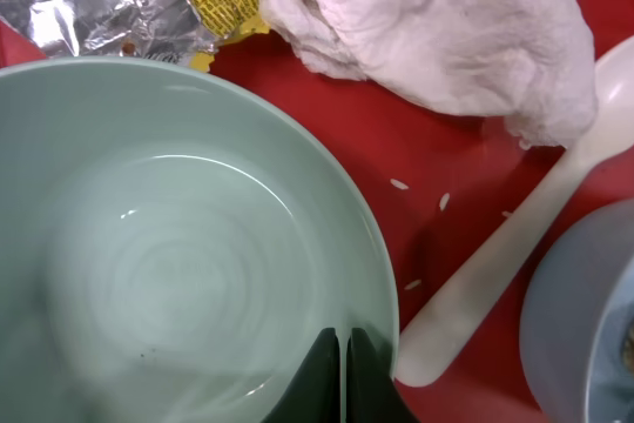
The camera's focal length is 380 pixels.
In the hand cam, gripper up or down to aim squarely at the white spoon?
That's a move up.
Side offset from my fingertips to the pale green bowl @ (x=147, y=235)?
Just about 6.2 centimetres left.
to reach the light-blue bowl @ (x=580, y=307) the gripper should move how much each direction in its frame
Estimate: 6.8 centimetres right, 0.0 centimetres up and 1.5 centimetres forward.
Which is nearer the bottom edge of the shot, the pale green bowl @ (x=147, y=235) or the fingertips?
The fingertips are closer to the bottom edge than the pale green bowl @ (x=147, y=235).
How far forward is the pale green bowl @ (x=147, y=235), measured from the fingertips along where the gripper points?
3.3 centimetres.
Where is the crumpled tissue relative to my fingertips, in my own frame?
2.9 centimetres right, 6.7 centimetres up and 5.3 centimetres forward, relative to the hand.
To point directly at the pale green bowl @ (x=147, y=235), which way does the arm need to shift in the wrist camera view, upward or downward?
The answer is up.
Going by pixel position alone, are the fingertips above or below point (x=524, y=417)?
The fingertips appear above point (x=524, y=417) in the shot.
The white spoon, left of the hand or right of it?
From what I can see, right.
